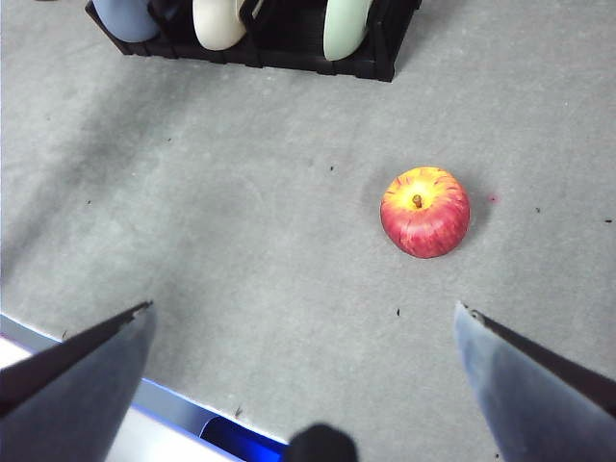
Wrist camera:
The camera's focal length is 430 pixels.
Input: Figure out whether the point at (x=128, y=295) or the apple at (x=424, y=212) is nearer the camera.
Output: The apple at (x=424, y=212).
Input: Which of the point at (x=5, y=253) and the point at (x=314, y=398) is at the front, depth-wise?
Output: The point at (x=314, y=398).
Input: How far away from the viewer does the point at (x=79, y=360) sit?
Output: 0.090 m.
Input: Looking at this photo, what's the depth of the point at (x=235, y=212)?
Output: 0.461 m.
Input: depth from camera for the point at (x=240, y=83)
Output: 0.538 m.
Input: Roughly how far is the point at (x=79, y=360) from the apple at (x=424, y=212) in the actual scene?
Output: 0.283 m.
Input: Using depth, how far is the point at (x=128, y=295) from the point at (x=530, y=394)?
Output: 0.434 m.
